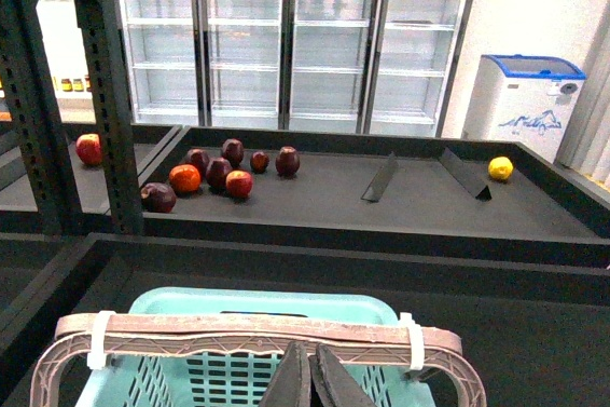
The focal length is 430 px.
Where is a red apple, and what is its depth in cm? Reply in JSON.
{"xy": [239, 180], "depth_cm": 120.2}
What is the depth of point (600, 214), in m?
1.050
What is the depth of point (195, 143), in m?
1.590
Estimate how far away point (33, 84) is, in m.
0.740
